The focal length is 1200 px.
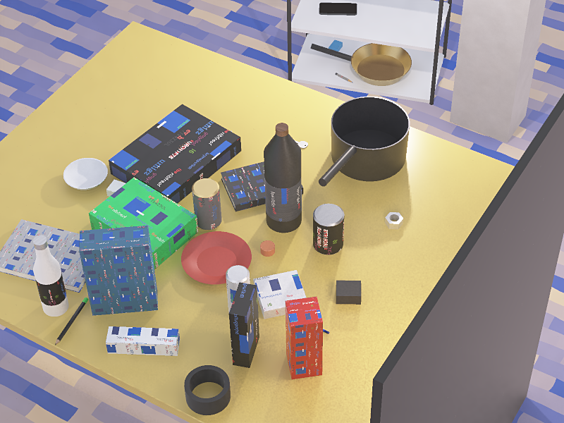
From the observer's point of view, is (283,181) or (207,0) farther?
(207,0)

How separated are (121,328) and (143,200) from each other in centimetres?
38.0

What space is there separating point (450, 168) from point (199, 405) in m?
0.961

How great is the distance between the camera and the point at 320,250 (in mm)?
2891

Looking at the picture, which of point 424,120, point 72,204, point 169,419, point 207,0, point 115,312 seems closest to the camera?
point 115,312

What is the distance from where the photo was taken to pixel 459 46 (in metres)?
4.316

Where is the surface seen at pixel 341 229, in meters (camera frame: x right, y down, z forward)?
(0.141, 0.043, 2.852)

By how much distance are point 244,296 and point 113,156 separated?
0.688 metres

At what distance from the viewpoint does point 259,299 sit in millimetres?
2787

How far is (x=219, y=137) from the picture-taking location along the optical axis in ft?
10.219

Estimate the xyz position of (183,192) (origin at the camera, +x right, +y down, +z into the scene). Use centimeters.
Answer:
(-24.7, -4.7, 302.4)

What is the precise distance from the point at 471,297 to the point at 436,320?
229mm

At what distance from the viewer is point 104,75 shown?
337.3 centimetres

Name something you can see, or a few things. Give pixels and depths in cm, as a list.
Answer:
- plate [214,256]: 289.8 cm
- box [278,292]: 278.6 cm

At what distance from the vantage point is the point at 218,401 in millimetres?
2565

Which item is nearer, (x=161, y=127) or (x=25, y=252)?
(x=25, y=252)

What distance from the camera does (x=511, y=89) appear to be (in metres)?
4.316

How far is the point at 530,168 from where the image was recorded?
98.16 inches
